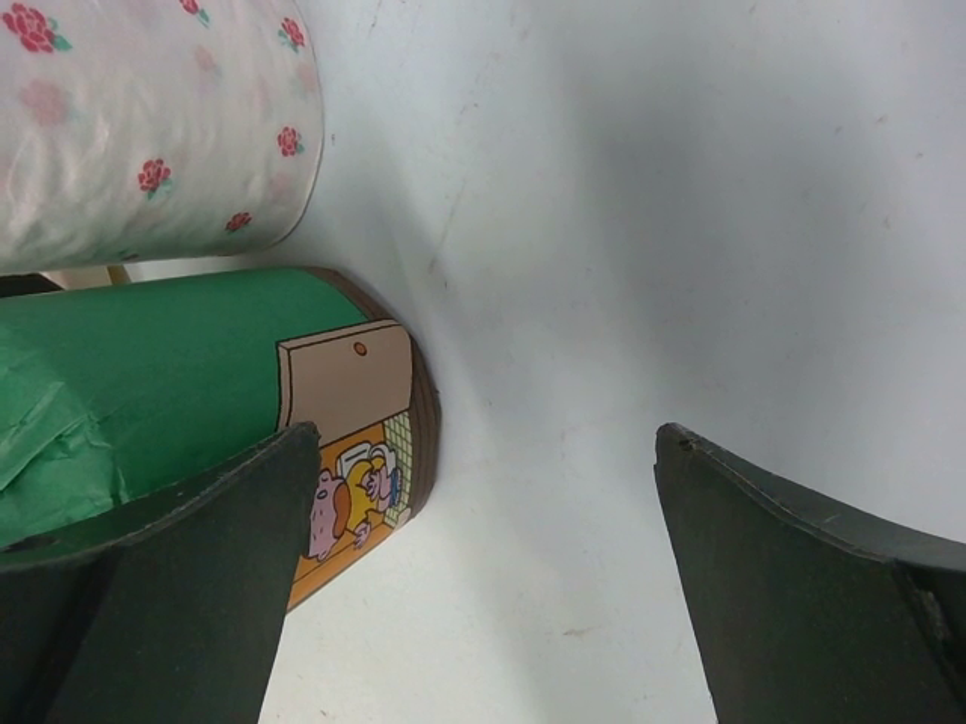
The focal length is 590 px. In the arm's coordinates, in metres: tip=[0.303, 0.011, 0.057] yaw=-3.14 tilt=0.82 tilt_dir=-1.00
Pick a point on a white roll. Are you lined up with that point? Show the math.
White roll: pixel (162, 136)
Where the gripper would land if lowered straight down: (551, 394)
Offset right in the picture ≈ -0.084 m
Offset up in the picture ≈ 0.074 m
Picture right, in the arm's axes = (cos(yaw), sin(yaw)) = (cos(-3.14), sin(-3.14)) = (-1.000, -0.002)
Picture up, in the arm's axes = (-sin(yaw), cos(yaw)) = (0.002, -1.000)
Move = offset right × picture right + offset up × picture up = -0.084 × (-1.000, -0.002) + 0.074 × (0.002, -1.000) = (0.084, -0.074) m
New position = tip + move = (0.303, 0.011) + (0.084, -0.074) = (0.387, -0.063) m
Length of the move = √(0.084² + (-0.074)²) = 0.112 m
Lined up (within 0.02 m)? 0.112 ≥ 0.02, so no
